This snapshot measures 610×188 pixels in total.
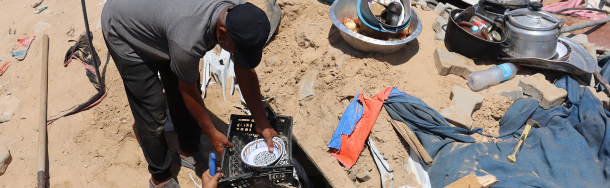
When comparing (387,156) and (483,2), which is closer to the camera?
(387,156)

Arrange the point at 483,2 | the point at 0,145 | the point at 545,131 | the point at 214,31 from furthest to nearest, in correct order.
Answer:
the point at 483,2 → the point at 0,145 → the point at 545,131 → the point at 214,31

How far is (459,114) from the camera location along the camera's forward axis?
281 cm

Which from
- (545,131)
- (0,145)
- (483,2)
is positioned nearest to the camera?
(545,131)

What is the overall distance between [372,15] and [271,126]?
1.34 m

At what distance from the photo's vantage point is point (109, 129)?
3436mm

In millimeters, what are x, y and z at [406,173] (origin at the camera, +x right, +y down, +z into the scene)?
(771, 603, 2742)

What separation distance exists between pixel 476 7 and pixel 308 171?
8.40 ft

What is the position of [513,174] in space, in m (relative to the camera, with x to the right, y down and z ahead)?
(1.41, 0.55, 2.44)

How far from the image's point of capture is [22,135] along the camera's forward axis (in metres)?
3.37

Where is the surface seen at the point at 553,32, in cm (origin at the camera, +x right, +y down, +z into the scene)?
(212, -52, 307)

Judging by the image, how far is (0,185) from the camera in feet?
9.98

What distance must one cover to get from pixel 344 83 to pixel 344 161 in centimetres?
72

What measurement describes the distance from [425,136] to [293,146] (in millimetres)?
1164

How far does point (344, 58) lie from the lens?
3.38 m

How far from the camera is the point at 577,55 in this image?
3350mm

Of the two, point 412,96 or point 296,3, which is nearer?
point 412,96

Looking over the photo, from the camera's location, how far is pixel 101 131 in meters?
3.42

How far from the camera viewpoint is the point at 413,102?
9.41 ft

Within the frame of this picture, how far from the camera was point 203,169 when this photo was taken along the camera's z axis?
10.4 feet

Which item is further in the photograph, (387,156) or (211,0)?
(387,156)

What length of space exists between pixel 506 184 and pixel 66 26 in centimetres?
494

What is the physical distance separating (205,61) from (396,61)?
6.78 feet
